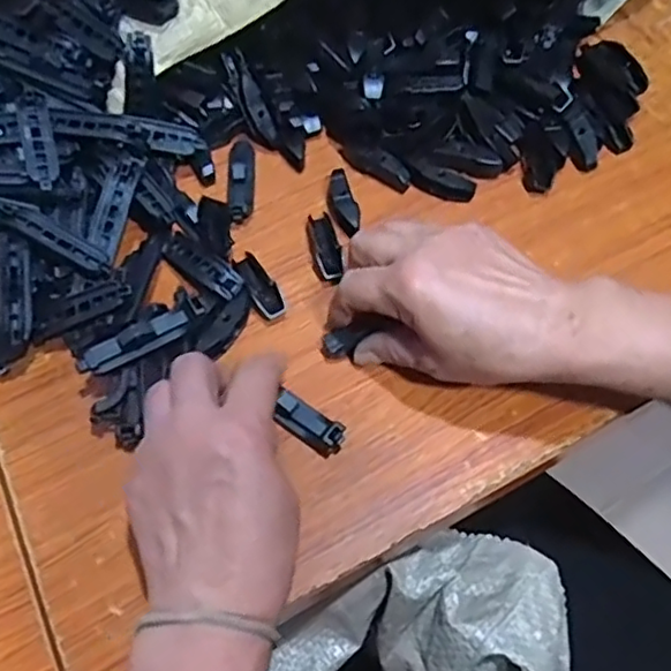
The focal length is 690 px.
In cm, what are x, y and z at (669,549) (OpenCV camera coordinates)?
(47.5, 30.5, 98.6)

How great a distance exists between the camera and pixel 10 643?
34.2cm

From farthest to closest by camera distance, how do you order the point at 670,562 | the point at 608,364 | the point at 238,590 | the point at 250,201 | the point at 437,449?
1. the point at 670,562
2. the point at 250,201
3. the point at 437,449
4. the point at 608,364
5. the point at 238,590

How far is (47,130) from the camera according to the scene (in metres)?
0.43

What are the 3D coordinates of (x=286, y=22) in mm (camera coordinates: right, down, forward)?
(-34, -219, 484)

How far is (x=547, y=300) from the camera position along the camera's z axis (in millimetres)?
334

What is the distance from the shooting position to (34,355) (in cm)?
42.0

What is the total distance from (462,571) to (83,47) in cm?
40.4

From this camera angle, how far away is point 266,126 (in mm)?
477

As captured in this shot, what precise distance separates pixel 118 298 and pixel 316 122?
19.5 cm

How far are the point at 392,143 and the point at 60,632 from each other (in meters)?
0.35

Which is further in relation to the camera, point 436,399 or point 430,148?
point 430,148

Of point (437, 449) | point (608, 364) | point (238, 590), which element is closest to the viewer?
point (238, 590)

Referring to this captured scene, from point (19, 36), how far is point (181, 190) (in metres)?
0.14

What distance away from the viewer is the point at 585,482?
3.324ft

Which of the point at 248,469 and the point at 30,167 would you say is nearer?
the point at 248,469

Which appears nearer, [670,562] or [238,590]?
[238,590]

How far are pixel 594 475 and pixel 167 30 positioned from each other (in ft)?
2.75

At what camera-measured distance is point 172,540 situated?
0.30 metres

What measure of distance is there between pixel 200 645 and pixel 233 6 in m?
0.38

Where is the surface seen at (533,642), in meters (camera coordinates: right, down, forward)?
(0.105, 0.164, 0.369)

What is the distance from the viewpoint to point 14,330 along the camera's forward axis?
0.39 m

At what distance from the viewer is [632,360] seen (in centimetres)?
31.6
